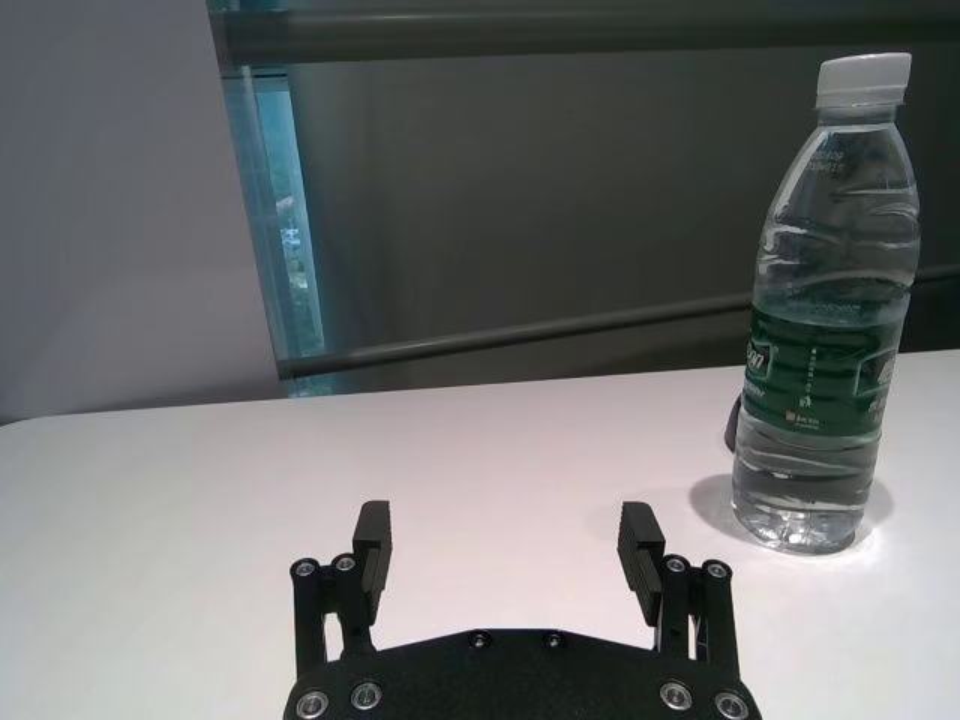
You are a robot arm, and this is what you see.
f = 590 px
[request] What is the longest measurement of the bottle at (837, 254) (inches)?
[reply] 8.6
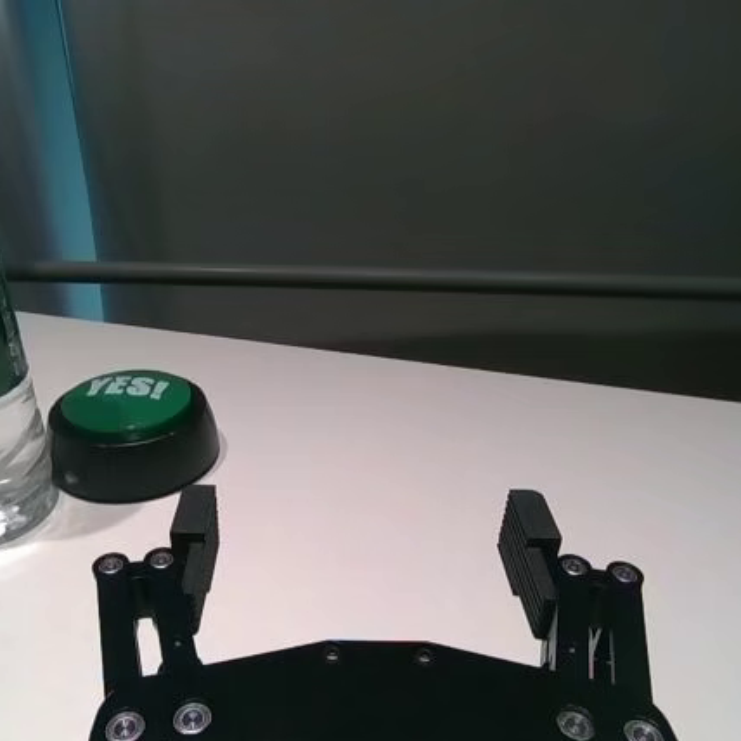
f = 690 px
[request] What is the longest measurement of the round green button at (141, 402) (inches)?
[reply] 2.4
